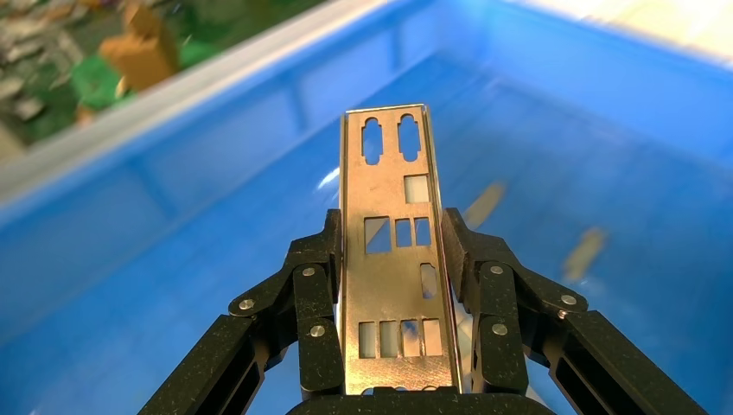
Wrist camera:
[request] Which is further into the scene, the spot at pixel (60, 156) or the spot at pixel (545, 309)?
[reply] the spot at pixel (60, 156)
[request] Which is further into the scene, the spot at pixel (653, 214) or the spot at pixel (219, 361)?
[reply] the spot at pixel (653, 214)
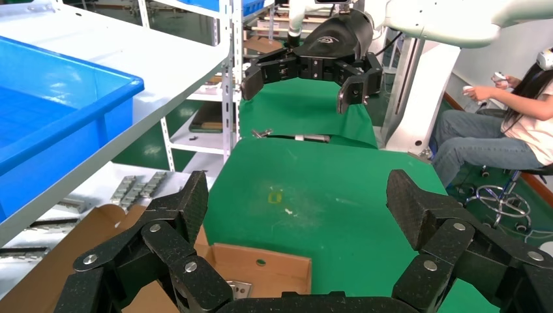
[request] Which is further into the scene, the spot at pixel (298, 119) or the spot at pixel (135, 272)?
[reply] the spot at pixel (298, 119)
[request] Which is further into the scene, the spot at pixel (237, 66) or the spot at pixel (306, 250)?
[reply] the spot at pixel (237, 66)
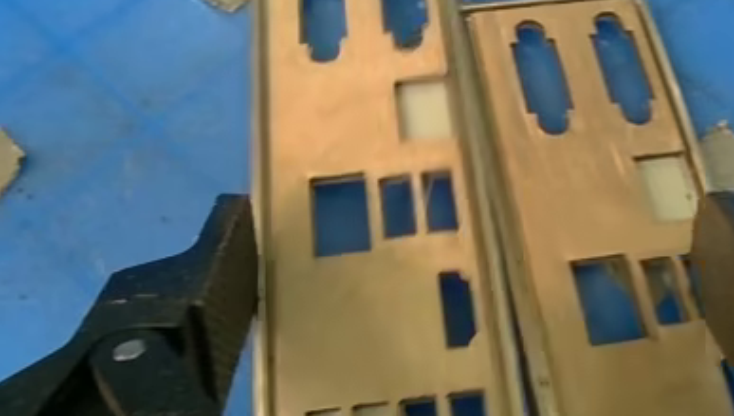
[request] Which is further into the scene, the spot at pixel (349, 380) or the spot at pixel (681, 124)?
[reply] the spot at pixel (681, 124)
[request] Which is further into the scene, the spot at pixel (418, 266) or the spot at pixel (564, 103)?
[reply] the spot at pixel (564, 103)
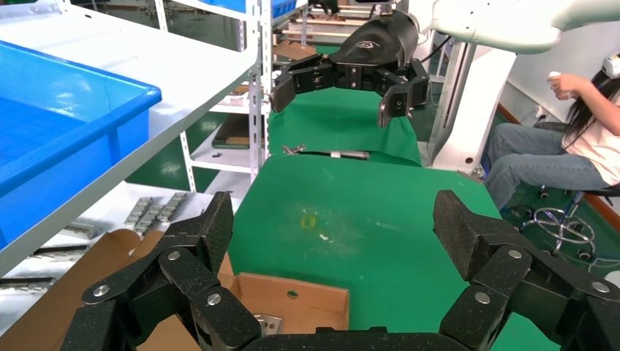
[request] Which is further into the scene, the spot at pixel (159, 218) or the spot at pixel (217, 316)?
[reply] the spot at pixel (159, 218)
[request] Which is further into the scene, the spot at pixel (415, 34) or the spot at pixel (93, 217)?
[reply] the spot at pixel (93, 217)
